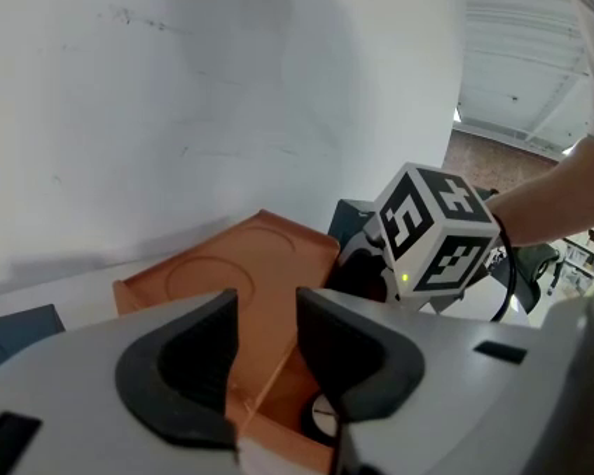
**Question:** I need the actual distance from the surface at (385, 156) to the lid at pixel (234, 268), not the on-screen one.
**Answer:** That's roughly 62.7 cm.

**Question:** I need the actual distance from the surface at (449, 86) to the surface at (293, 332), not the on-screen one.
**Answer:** That's roughly 152.5 cm.

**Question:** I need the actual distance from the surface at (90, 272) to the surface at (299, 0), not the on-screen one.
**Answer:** That's roughly 52.2 cm.

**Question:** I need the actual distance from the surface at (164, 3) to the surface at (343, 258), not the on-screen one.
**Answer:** That's roughly 38.6 cm.

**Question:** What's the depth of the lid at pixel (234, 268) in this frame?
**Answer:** About 21.9 cm.

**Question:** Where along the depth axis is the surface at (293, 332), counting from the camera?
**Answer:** 17.4 cm or so.

